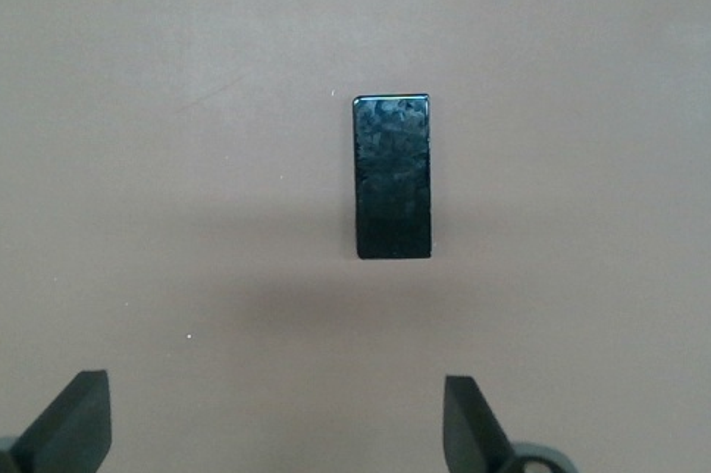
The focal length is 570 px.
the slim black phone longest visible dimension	0.154 m
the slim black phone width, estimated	0.071 m
